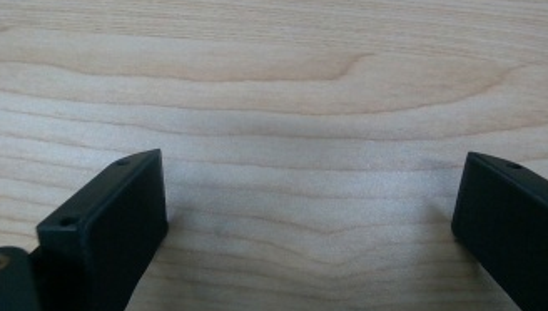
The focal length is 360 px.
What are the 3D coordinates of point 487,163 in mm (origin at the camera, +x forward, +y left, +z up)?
(89, -52, -2)

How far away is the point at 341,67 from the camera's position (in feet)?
0.51

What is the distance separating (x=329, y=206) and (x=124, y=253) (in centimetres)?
7.5

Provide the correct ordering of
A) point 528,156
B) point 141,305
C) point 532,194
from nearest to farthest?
point 532,194 < point 141,305 < point 528,156

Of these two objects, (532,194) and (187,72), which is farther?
(187,72)

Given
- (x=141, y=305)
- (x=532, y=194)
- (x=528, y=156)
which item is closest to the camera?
(x=532, y=194)

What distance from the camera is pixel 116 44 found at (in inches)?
6.32

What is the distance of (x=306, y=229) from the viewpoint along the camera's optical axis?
0.13 m

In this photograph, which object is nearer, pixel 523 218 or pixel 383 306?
pixel 523 218

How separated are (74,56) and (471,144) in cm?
17.0

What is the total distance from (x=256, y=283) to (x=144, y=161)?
61mm

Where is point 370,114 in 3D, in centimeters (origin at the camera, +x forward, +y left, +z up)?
(14.6, -3.9, 1.6)

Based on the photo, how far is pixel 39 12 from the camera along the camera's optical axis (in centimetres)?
16.8

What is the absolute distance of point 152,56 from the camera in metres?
0.16

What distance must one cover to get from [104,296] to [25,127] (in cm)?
10.6

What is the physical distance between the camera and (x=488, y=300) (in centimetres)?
11.9

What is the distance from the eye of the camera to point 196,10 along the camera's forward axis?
16.8cm

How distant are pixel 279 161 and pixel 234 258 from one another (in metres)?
0.04

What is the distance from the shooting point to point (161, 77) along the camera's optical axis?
0.503 feet

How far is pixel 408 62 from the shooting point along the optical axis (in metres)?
0.16

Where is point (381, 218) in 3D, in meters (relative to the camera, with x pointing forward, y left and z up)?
(0.131, -0.039, -0.023)

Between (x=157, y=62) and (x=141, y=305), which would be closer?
(x=141, y=305)

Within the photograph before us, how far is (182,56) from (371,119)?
0.09 m
